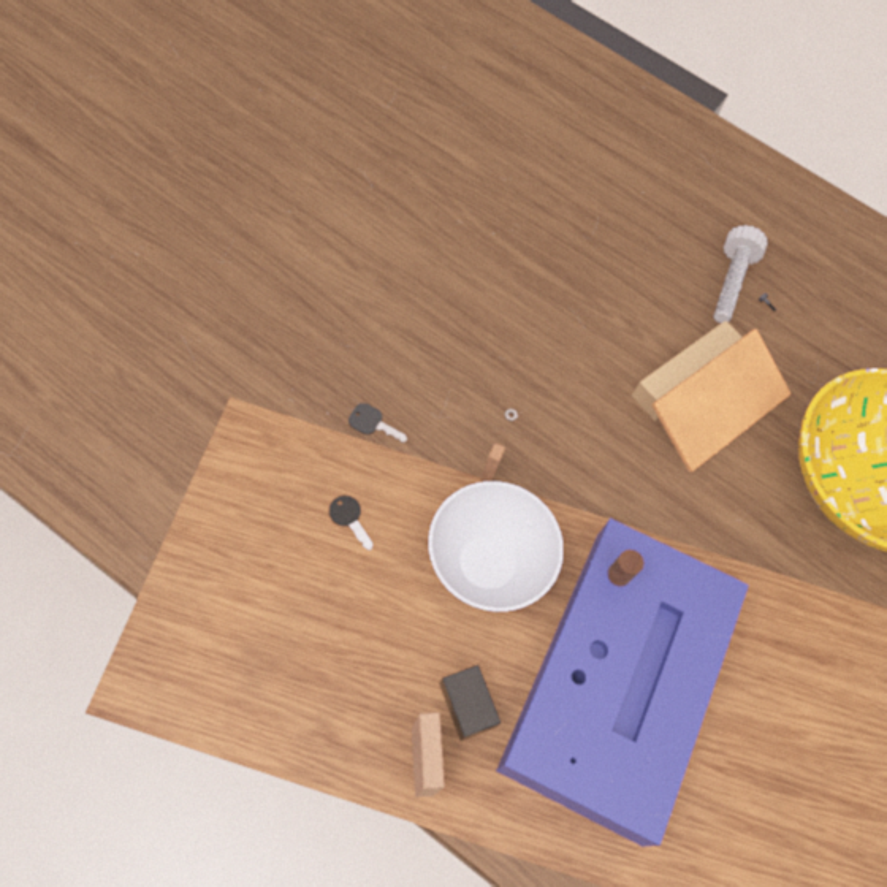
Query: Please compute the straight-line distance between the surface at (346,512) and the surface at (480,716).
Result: 20.2 centimetres.
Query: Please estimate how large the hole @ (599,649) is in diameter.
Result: 1.5 centimetres.
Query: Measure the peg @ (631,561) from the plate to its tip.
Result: 3.4 centimetres.
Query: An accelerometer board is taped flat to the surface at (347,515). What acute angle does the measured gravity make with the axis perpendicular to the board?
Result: 1 degree.
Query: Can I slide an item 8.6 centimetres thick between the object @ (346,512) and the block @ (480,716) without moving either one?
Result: Yep.
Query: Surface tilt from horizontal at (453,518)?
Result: 58 degrees.
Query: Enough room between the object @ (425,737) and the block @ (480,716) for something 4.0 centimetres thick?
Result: Nope.
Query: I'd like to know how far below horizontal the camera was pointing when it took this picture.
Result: 65 degrees.
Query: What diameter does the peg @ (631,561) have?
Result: 2.0 centimetres.
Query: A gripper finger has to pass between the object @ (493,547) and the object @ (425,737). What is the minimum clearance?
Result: 9.0 centimetres.
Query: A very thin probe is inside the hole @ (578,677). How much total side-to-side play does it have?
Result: 1.2 centimetres.
